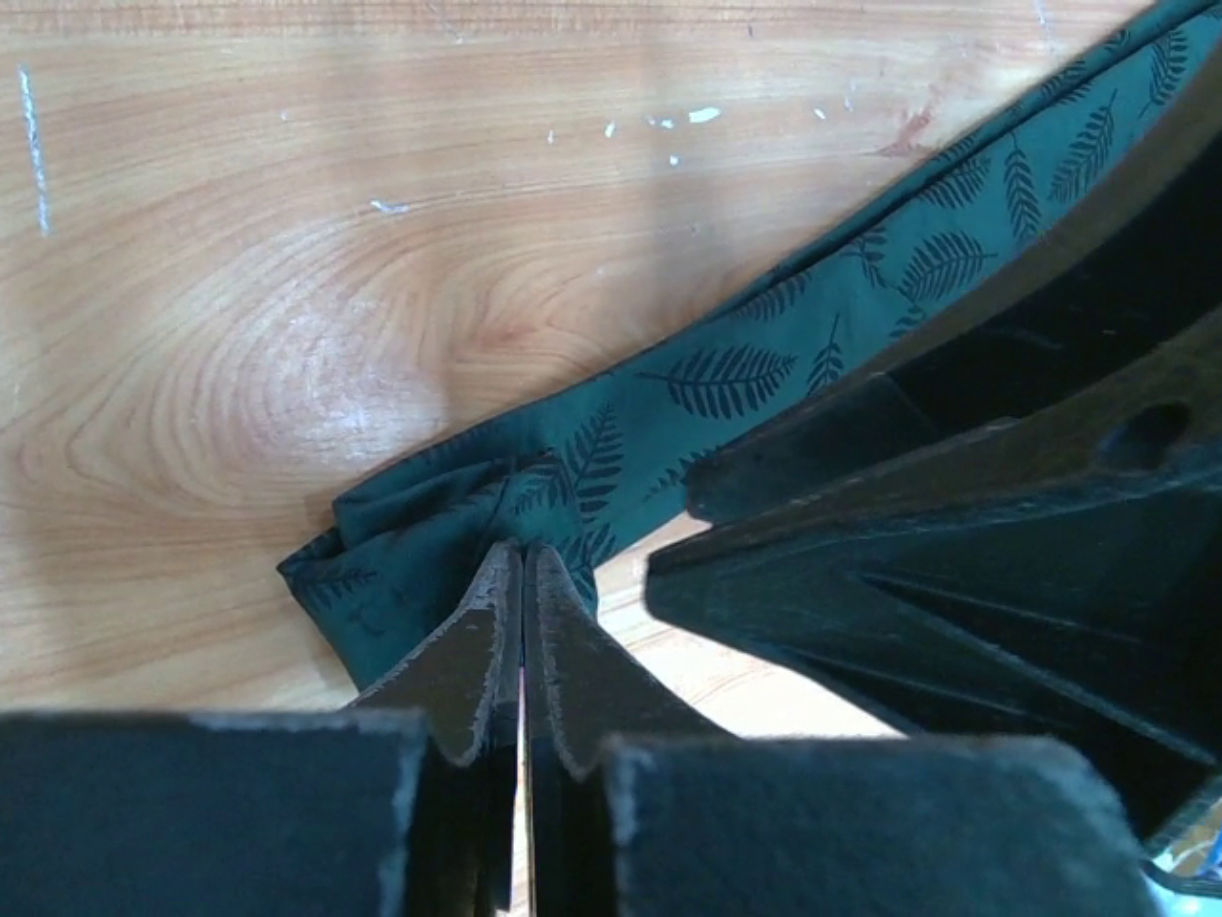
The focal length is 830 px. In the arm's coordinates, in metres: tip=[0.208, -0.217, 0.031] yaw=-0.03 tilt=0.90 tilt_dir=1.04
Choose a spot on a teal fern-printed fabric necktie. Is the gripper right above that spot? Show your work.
Teal fern-printed fabric necktie: at (560, 476)
Going straight down, the gripper lands at: (463, 536)
Error right in the image ≈ 0.014 m
Error up in the image ≈ 0.012 m
Image right, in the arm's axes = (cos(yaw), sin(yaw)) = (cos(-0.03), sin(-0.03)) = (1.000, -0.030)
Image up, in the arm's axes = (-sin(yaw), cos(yaw)) = (0.030, 1.000)
Move = error right × image right + error up × image up = 0.014 × (1.000, -0.030) + 0.012 × (0.030, 1.000) = (0.014, 0.012) m
New position = tip + move = (0.208, -0.217) + (0.014, 0.012) = (0.222, -0.205) m
Distance to move = √(0.014² + 0.012²) = 0.018 m
Lined up (within 0.02 m)? 0.018 < 0.02, so yes
